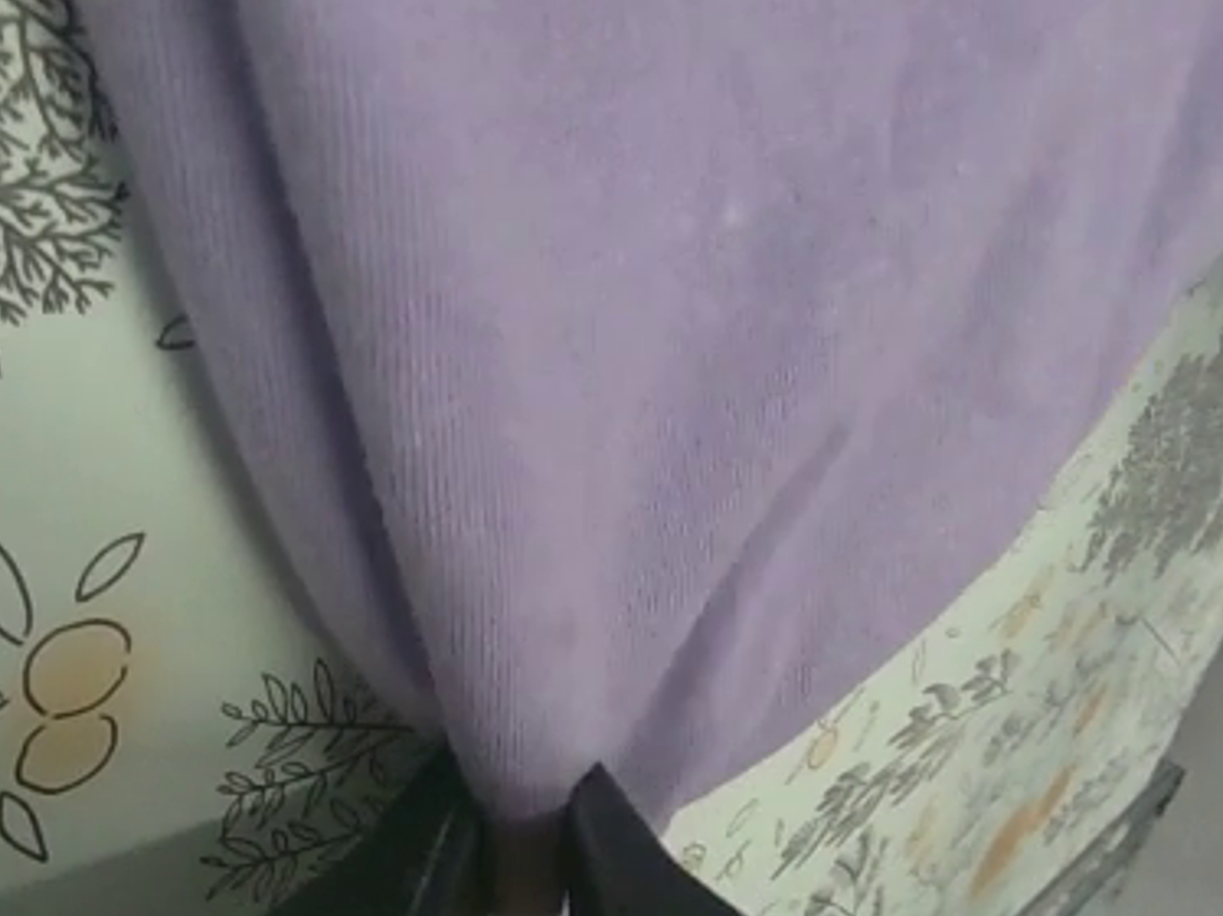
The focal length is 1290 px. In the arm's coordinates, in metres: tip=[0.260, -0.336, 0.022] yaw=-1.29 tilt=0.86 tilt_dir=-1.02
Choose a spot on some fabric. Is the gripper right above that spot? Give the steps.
Fabric: pixel (671, 224)
Spot straight below the gripper: (475, 756)
Gap right in the image ≈ 0.020 m
Gap up in the image ≈ 0.061 m
Image right, in the arm's axes = (cos(yaw), sin(yaw)) = (cos(-1.29), sin(-1.29)) = (0.277, -0.961)
Image up, in the arm's axes = (-sin(yaw), cos(yaw)) = (0.961, 0.277)
Move = gap right × image right + gap up × image up = 0.020 × (0.277, -0.961) + 0.061 × (0.961, 0.277) = (0.064, -0.002) m
New position = tip + move = (0.260, -0.336) + (0.064, -0.002) = (0.324, -0.338) m
Distance to move = √(0.064² + (-0.002)²) = 0.064 m
Lined up (within 0.02 m)? 0.064 ≥ 0.02, so no
